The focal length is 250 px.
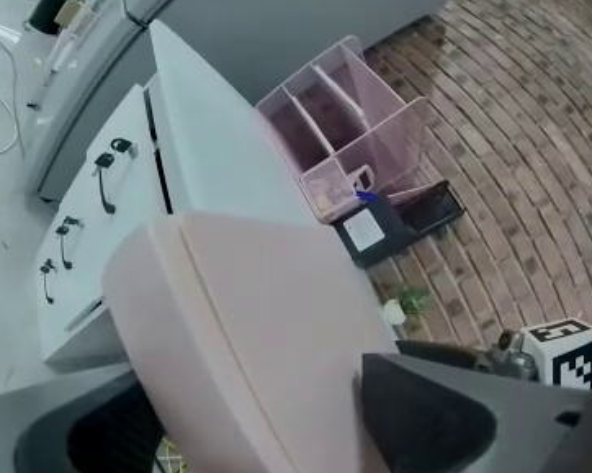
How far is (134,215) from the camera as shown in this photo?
0.250m

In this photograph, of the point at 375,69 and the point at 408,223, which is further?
the point at 375,69

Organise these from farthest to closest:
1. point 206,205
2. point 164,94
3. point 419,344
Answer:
point 419,344, point 164,94, point 206,205

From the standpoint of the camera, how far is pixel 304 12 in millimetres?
504

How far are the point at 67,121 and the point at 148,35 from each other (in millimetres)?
299

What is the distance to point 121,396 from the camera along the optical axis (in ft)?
0.159

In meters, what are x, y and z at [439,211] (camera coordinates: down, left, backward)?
(-0.064, -0.374, -0.609)

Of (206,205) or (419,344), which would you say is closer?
(206,205)

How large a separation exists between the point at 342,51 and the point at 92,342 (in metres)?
0.807

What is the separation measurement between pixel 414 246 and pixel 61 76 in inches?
46.33

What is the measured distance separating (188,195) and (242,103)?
38.5cm

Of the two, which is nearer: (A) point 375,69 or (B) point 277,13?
(B) point 277,13

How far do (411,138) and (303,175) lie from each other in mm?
262

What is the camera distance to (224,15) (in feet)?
1.419

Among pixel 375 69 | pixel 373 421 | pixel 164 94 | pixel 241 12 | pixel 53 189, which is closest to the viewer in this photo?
pixel 373 421

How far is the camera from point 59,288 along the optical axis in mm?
350

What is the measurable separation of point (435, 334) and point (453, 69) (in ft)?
2.607

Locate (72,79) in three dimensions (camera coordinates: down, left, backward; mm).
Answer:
(-366, 493, -368)

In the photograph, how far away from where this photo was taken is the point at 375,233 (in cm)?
43.9

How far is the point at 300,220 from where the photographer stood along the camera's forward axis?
343mm

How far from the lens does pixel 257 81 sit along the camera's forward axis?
0.641 metres

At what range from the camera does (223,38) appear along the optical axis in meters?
0.481

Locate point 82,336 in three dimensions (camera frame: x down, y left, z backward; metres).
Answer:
(0.184, 0.381, -0.330)
